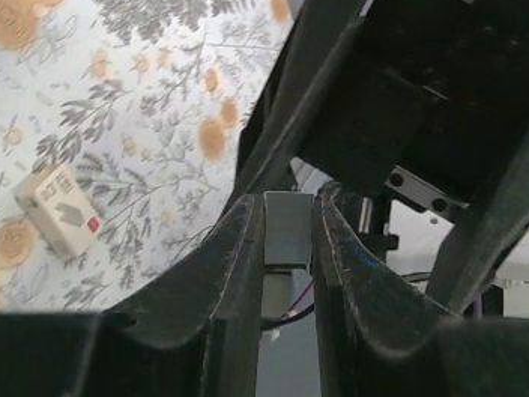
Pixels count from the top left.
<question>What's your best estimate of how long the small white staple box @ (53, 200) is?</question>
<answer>Physically, the small white staple box @ (53, 200) is about 2.2 inches in length.</answer>
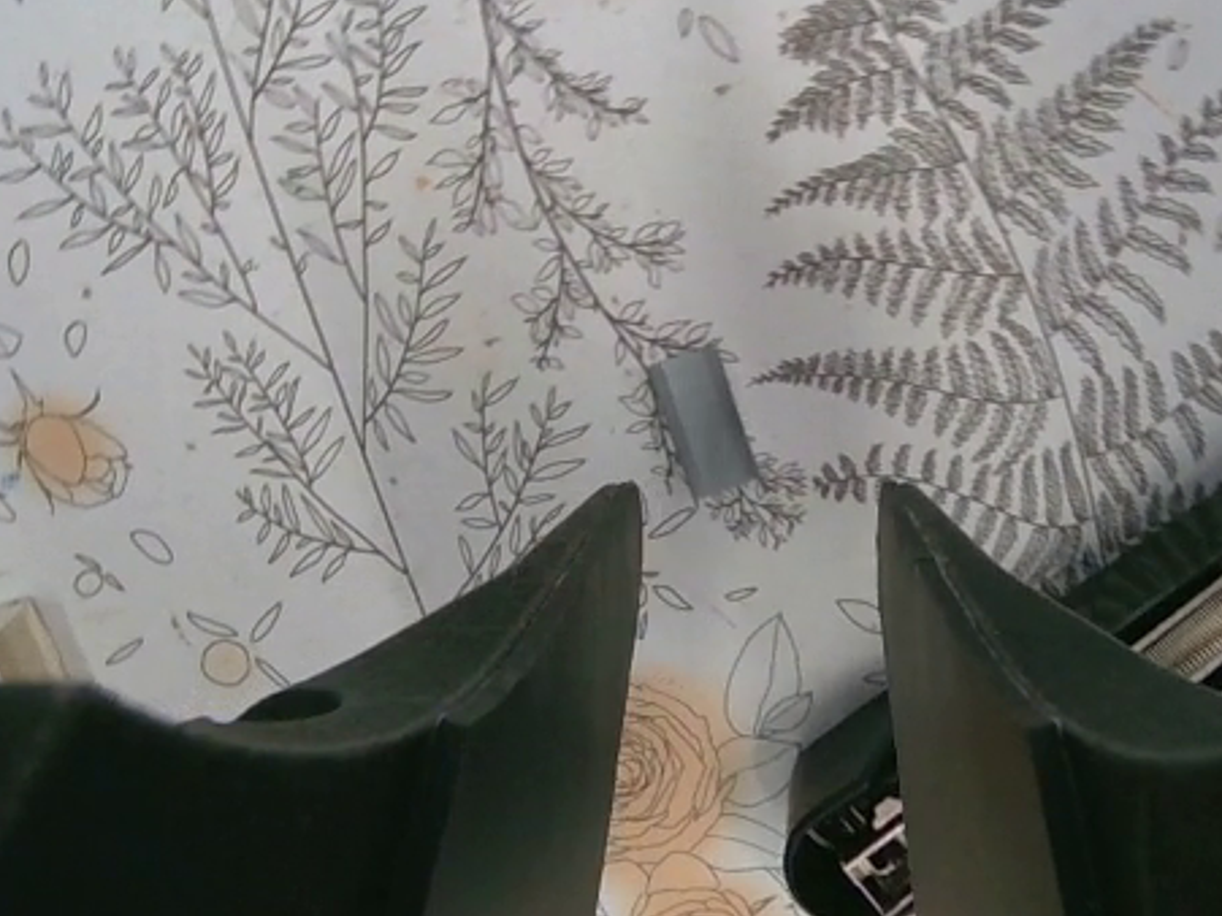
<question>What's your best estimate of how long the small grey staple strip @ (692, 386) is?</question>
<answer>Physically, the small grey staple strip @ (692, 386) is about 1.0 inches in length.</answer>
